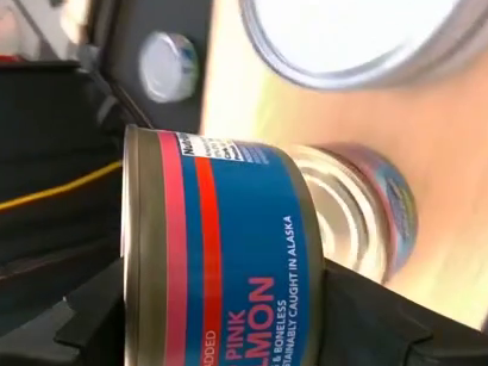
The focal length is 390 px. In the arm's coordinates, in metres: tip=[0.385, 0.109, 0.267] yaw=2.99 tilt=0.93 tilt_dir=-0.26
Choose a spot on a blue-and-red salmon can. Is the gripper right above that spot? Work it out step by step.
Blue-and-red salmon can: at (221, 272)
Where the gripper would land: (383, 217)
Error right in the image ≈ 0.020 m, after correcting for the viewing angle (in raw pixels, the point is left of the landing spot)
Error up in the image ≈ 0.013 m, after correcting for the viewing angle (in raw pixels, the point is below the landing spot)
Image right, in the arm's axes = (cos(yaw), sin(yaw)) = (cos(2.99), sin(2.99)) = (-0.989, 0.151)
Image up, in the arm's axes = (-sin(yaw), cos(yaw)) = (-0.151, -0.989)
Move = error right × image right + error up × image up = 0.020 × (-0.989, 0.151) + 0.013 × (-0.151, -0.989) = (-0.022, -0.010) m
Goal = tip + move = (0.385, 0.109) + (-0.022, -0.010) = (0.363, 0.099) m
Distance to move = √((-0.022)² + (-0.010)²) = 0.024 m
Lined up (within 0.02 m)? 0.024 ≥ 0.02, so no
